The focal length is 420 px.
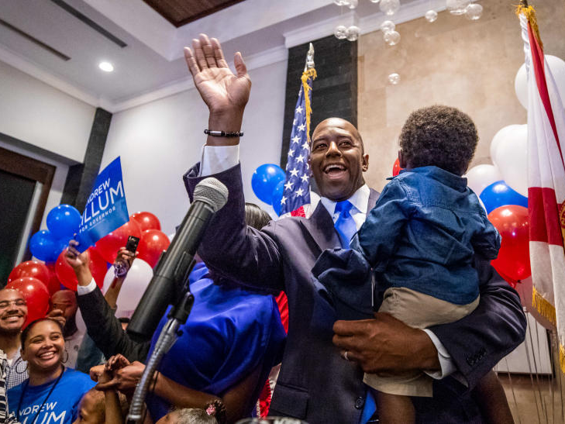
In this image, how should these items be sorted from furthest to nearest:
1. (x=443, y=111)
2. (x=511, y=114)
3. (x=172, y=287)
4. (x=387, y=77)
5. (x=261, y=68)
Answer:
(x=261, y=68) > (x=387, y=77) > (x=511, y=114) > (x=443, y=111) > (x=172, y=287)

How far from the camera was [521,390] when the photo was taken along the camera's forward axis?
289 centimetres

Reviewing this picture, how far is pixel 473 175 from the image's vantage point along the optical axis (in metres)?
2.83

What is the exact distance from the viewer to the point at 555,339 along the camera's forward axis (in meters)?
2.86

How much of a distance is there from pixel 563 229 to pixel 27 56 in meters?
6.67

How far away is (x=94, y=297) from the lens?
230 cm

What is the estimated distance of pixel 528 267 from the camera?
2.11 m

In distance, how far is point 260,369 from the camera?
127cm

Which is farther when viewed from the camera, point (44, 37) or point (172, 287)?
point (44, 37)

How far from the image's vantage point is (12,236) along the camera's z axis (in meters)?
5.97

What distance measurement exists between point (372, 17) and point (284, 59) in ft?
3.85

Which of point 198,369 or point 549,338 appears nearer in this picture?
point 198,369

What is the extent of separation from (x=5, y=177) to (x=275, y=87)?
399 cm

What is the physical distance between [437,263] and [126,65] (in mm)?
5946

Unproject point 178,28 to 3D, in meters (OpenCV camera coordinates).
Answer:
(-1.38, -2.46, 5.72)

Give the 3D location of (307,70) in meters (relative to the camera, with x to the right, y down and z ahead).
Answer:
(0.21, -1.21, 3.63)

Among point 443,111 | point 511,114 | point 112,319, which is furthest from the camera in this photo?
point 511,114

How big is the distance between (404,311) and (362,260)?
0.16 meters

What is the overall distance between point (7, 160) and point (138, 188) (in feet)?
6.01

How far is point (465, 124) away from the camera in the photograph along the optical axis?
122 cm

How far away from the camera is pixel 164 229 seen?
5451mm

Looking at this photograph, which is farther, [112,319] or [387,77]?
[387,77]

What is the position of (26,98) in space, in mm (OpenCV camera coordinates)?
(-3534, -1577, 5983)
